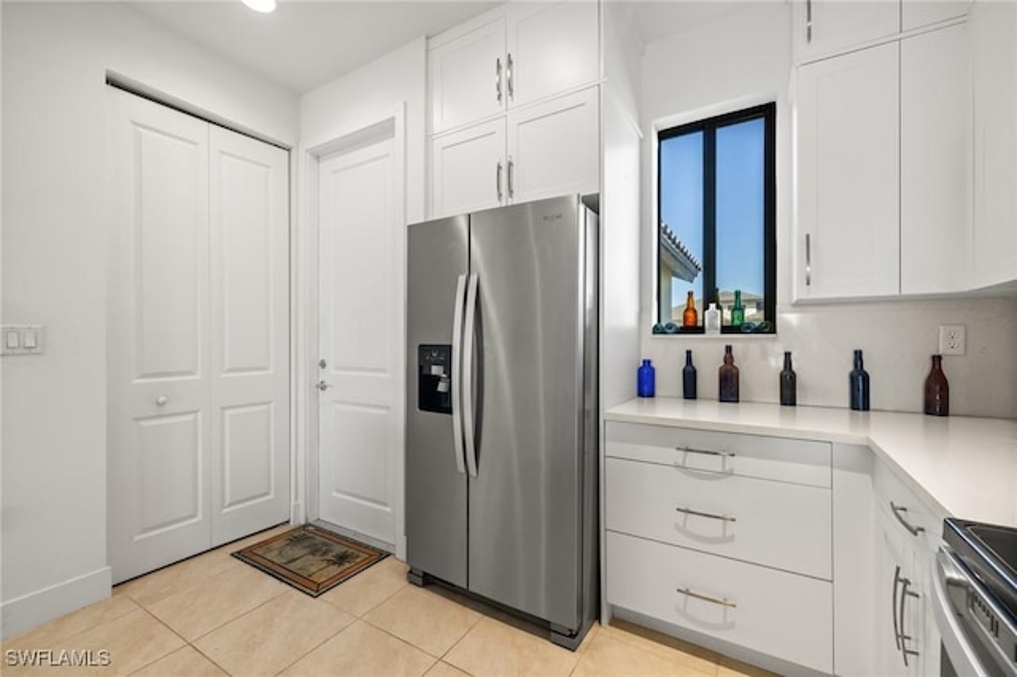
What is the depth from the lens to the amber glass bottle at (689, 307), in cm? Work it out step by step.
Edges: (690, 290), (690, 329)
Real span across the view ≈ 19.8 cm
Span in the image = 329 − 290 = 39 px
Focal length ≈ 460 px
Depth = focal length × real span / span in the image = 460 × 19.8 / 39 = 233.5 cm
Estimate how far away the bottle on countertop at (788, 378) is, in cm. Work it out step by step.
Edges: (788, 350), (788, 406)
Real span across the view ≈ 24.6 cm
Span in the image = 406 − 350 = 56 px
Depth = focal length × real span / span in the image = 460 × 24.6 / 56 = 202.1 cm
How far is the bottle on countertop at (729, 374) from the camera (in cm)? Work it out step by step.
Edges: (729, 344), (729, 403)
Real span across the view ≈ 27.3 cm
Span in the image = 403 − 344 = 59 px
Depth = focal length × real span / span in the image = 460 × 27.3 / 59 = 212.8 cm
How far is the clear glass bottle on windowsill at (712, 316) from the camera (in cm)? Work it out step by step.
Edges: (712, 302), (712, 335)
Real span across the view ≈ 16.4 cm
Span in the image = 335 − 302 = 33 px
Depth = focal length × real span / span in the image = 460 × 16.4 / 33 = 228.6 cm
